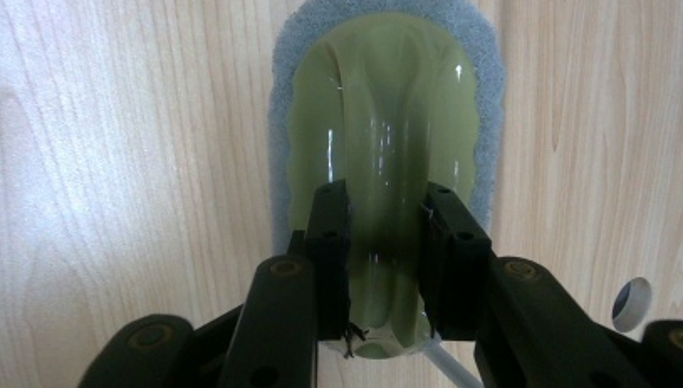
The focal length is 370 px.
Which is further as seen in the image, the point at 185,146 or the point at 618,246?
the point at 618,246

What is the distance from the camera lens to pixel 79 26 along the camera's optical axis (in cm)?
14.0

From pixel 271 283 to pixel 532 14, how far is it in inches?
8.88

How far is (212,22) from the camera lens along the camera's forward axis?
156 mm

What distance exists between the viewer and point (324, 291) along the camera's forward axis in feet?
0.255

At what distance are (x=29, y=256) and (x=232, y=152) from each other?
3.58 inches

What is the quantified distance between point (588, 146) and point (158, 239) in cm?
27.1

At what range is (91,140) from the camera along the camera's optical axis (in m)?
0.148

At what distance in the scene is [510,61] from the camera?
212mm

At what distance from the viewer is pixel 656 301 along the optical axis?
1.044 ft

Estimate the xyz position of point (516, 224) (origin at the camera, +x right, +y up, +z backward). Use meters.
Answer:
(0.116, -0.020, -0.240)

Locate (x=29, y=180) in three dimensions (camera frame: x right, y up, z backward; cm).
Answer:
(-12.2, 0.5, -14.3)

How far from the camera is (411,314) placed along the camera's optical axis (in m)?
0.096

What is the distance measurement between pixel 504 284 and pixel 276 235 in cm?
12.9

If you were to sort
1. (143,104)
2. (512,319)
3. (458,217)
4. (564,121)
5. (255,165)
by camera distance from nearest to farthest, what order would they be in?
(512,319) → (458,217) → (143,104) → (255,165) → (564,121)

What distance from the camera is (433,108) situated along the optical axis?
96mm

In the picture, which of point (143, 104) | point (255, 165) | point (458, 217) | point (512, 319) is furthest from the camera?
point (255, 165)

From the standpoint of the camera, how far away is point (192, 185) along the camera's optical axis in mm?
165

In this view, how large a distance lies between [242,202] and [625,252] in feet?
0.985

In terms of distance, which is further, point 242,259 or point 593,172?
point 593,172

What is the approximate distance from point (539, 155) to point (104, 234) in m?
0.246

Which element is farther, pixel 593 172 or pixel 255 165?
pixel 593 172

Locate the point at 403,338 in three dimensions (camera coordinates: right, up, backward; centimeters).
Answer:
(1.6, -3.8, -9.6)
